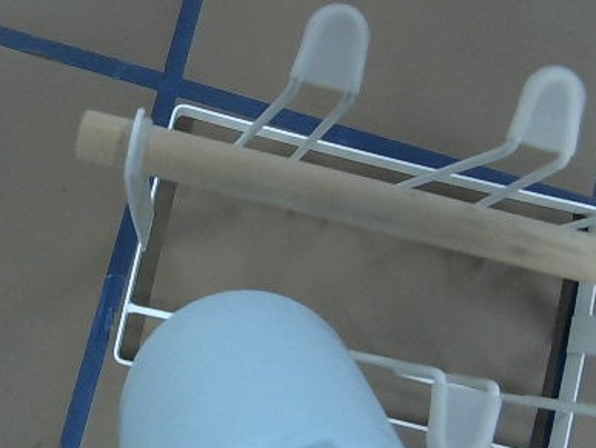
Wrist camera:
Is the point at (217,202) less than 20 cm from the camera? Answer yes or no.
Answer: no
